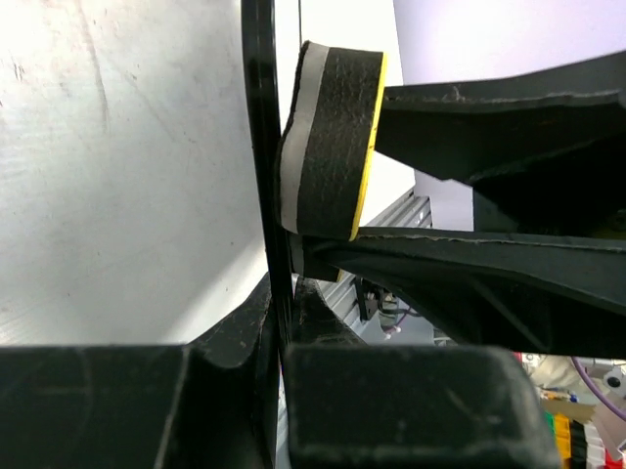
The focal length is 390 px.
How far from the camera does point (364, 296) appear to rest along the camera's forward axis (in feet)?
1.728

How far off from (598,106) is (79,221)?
23.2 centimetres

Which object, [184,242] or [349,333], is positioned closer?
[349,333]

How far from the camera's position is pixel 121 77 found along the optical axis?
236mm

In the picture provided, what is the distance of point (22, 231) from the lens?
0.622ft

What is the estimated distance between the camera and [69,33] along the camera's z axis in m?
0.210

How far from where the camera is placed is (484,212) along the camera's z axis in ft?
0.466

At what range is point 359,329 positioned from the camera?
534mm

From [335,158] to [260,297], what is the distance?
2.24 inches

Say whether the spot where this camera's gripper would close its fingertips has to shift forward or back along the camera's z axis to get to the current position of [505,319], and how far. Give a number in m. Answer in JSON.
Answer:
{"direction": "back", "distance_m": 0.038}

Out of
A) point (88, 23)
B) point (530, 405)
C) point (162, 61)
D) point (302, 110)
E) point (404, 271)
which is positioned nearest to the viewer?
point (530, 405)

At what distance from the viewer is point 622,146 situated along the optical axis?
105mm

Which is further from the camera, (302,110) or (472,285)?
(472,285)

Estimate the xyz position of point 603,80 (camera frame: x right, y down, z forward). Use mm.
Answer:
(70, -37, 89)

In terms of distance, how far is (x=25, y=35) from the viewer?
19.2 centimetres

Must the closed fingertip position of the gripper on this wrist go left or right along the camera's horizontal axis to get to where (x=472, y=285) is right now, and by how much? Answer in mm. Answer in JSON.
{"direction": "right", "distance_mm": 48}

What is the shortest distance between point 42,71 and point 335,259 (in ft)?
0.659

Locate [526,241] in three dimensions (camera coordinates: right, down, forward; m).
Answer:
(0.048, 0.001, 0.082)

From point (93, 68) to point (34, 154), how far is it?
0.064m

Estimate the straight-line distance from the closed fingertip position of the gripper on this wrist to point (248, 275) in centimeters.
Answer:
19.3

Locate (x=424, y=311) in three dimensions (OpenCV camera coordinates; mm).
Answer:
(35, 22, 114)

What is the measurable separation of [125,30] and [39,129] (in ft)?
0.289

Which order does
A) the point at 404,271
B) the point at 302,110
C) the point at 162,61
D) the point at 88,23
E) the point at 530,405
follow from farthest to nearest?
the point at 162,61
the point at 88,23
the point at 404,271
the point at 302,110
the point at 530,405

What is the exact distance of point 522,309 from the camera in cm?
10.6

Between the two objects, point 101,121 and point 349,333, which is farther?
point 101,121

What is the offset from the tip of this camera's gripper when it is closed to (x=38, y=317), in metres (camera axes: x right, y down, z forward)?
(-0.132, 0.024, 0.046)

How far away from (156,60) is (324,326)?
0.242 metres
